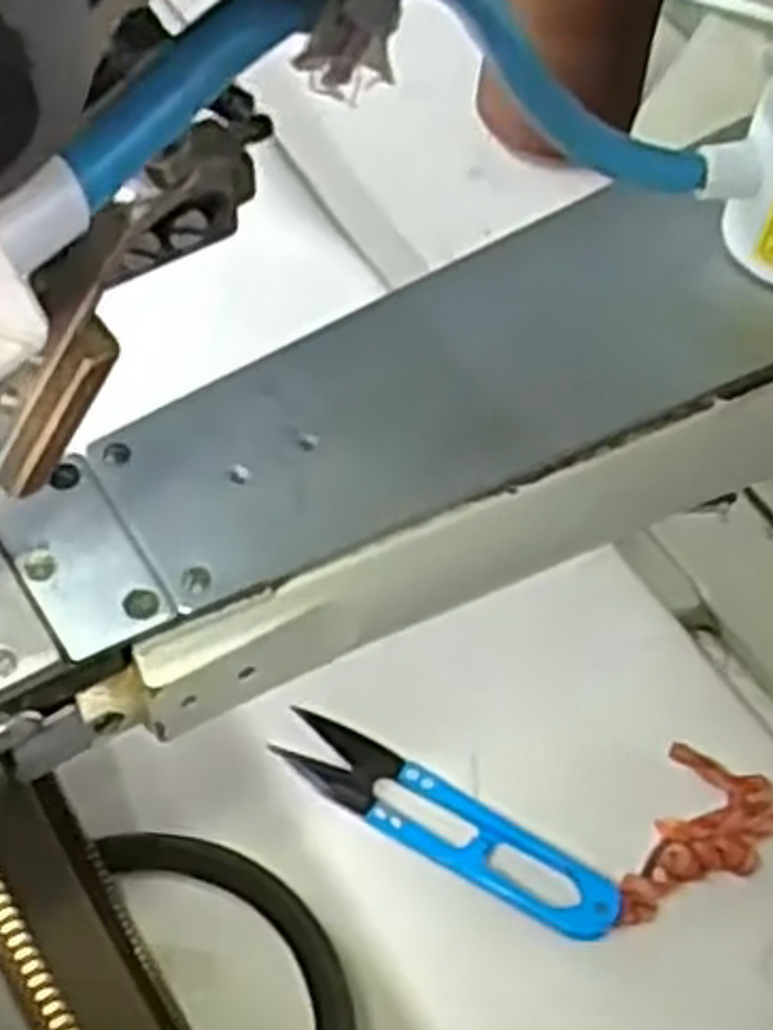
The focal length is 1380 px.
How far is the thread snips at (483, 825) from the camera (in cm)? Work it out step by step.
Edge pixels: (276, 744), (606, 936)
Real span ≈ 10.2 cm
Apparent span = √((606 - 276)² + (936 - 744)²) = 382 px
Distance = focal length · real span / apparent span = 1380 · 10.2 / 382 = 36.8 cm
